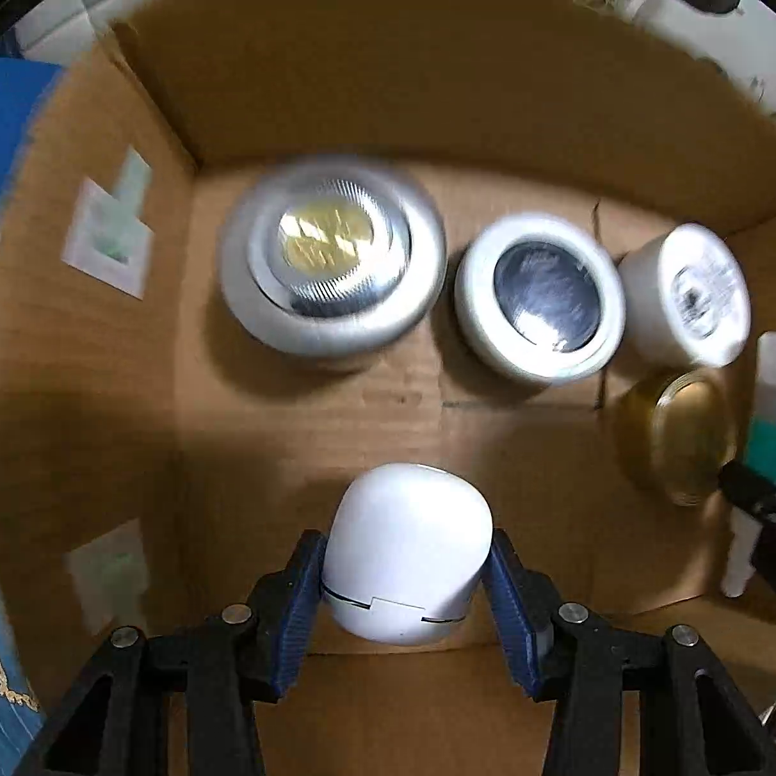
Would the white rounded container make it through a 3 inches-wide passage?
yes
Of the two, the white rounded container and the white round jar, which is closest to the camera?
the white rounded container
In terms of distance to the camera, which is greater: the silver tin or the black lid at <540, 298>?
the black lid
Which is farther out, the open cardboard box or the gold lid at <678, 436>?
the gold lid
how far is it the black lid at <540, 298> to the silver tin at <331, 255>
Roughly is fine.
approx. 3 inches
